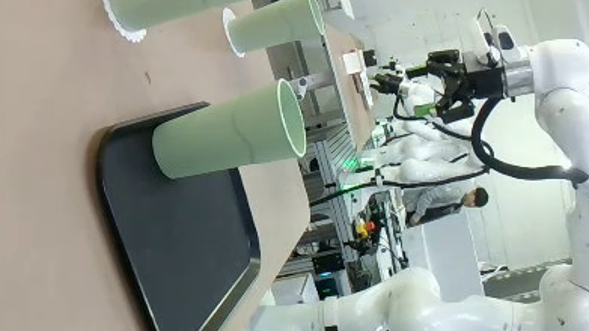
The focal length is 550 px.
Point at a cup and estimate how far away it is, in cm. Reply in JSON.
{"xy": [250, 128], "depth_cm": 55.2}
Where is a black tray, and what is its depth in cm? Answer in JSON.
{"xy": [186, 239], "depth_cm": 63.2}
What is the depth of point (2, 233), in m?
0.363
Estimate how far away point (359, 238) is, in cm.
259.2
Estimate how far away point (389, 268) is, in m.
2.654
